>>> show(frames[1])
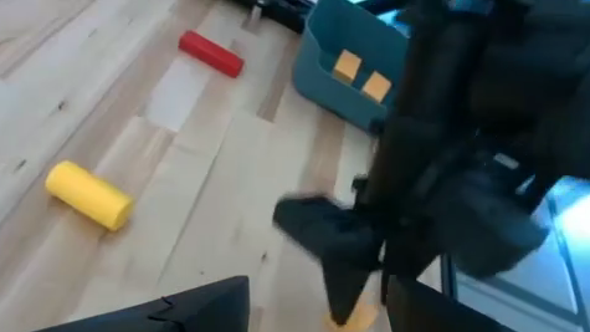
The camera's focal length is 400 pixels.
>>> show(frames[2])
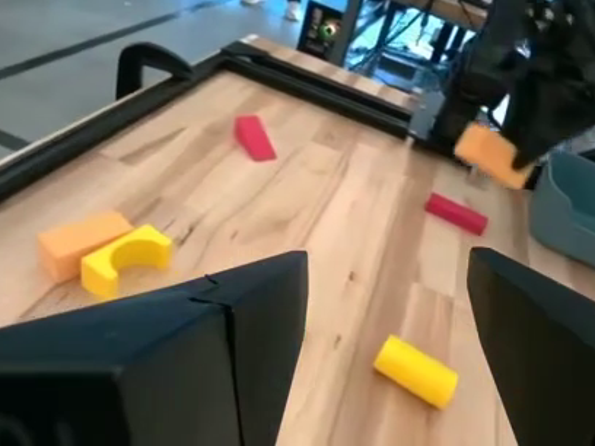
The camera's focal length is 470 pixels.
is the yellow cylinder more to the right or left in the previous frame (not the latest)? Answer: left
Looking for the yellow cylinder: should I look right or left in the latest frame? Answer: right
